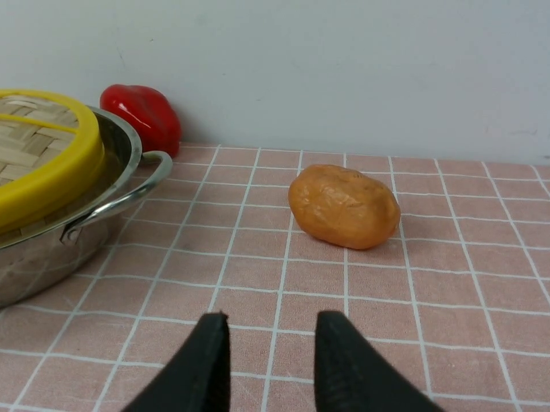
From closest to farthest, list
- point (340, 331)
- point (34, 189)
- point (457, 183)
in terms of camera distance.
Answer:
point (340, 331) → point (34, 189) → point (457, 183)

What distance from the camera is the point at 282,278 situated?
367 millimetres

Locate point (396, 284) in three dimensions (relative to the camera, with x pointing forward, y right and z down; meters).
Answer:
(0.358, 0.083, 0.053)

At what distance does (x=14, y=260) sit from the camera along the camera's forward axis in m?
0.297

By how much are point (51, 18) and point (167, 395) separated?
542 millimetres

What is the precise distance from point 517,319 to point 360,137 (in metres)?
0.270

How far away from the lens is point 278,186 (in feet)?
1.559

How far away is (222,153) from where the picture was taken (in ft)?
1.769

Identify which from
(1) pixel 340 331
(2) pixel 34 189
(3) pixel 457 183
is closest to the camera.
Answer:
(1) pixel 340 331

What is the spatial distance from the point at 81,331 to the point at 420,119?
0.373m

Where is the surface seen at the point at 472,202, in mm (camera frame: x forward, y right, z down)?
(442, 164, -3)

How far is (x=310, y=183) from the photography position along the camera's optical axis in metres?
0.389

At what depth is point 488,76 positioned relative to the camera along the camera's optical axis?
0.492 metres

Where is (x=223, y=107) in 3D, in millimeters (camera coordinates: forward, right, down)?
(554, -55, -105)

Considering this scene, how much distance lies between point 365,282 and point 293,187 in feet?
0.307

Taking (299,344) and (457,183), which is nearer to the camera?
(299,344)

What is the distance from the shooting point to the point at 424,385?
0.943ft

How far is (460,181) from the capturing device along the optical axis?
1.552 feet

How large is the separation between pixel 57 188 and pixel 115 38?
265mm

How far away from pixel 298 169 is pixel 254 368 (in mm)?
242

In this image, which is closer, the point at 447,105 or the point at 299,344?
the point at 299,344

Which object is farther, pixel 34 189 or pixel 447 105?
pixel 447 105

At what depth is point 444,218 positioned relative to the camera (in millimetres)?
422
